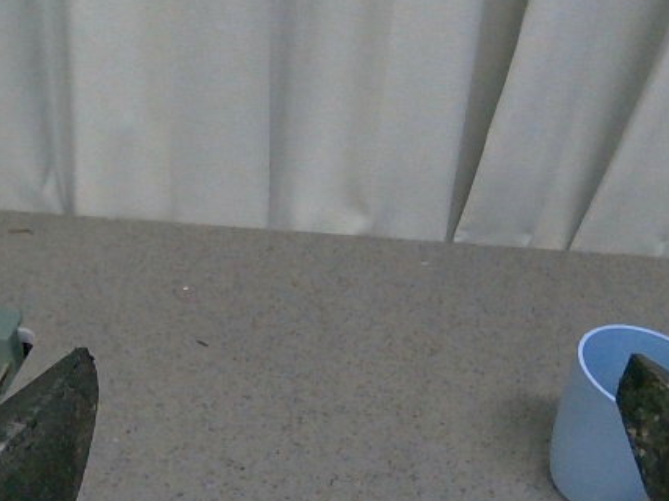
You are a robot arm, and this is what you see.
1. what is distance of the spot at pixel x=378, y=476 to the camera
0.414 meters.
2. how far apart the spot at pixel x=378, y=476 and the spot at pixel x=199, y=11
0.401 meters.
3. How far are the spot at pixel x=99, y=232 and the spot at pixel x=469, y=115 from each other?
0.384 meters.
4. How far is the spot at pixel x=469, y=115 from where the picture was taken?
0.601 meters.
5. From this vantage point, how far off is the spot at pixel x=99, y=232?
0.626 meters.
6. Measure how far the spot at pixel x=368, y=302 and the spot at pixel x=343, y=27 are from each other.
0.245 meters.
